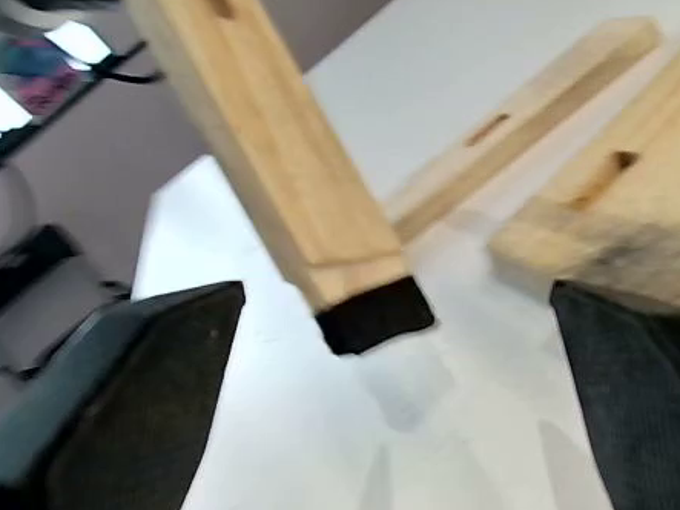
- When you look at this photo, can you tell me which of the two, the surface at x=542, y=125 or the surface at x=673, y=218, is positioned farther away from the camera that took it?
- the surface at x=542, y=125
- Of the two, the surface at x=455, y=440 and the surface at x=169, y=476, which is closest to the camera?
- the surface at x=169, y=476
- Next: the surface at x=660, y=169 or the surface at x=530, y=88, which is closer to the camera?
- the surface at x=660, y=169
